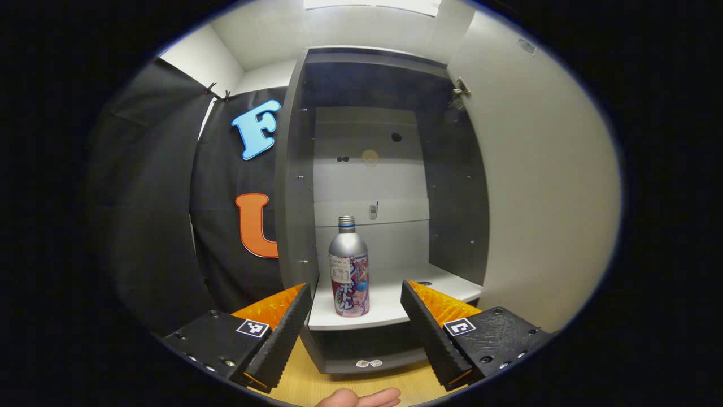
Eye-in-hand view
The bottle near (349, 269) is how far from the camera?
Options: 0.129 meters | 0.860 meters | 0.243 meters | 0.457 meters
0.243 meters
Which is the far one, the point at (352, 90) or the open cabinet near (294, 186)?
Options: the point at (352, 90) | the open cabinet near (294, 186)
the point at (352, 90)
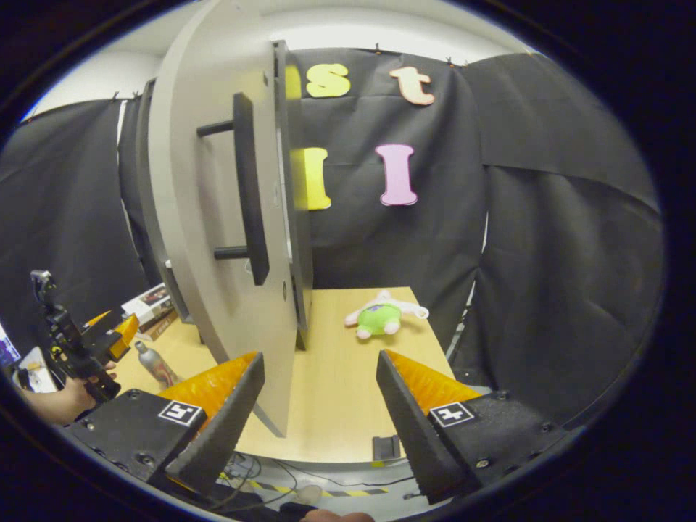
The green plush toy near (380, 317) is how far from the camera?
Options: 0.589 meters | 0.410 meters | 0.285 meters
0.589 meters
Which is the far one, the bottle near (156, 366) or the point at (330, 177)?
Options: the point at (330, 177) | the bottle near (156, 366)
the point at (330, 177)
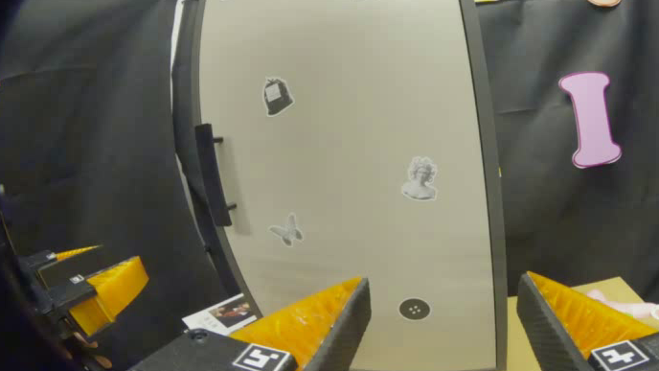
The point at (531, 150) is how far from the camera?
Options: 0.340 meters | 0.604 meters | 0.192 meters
0.604 meters
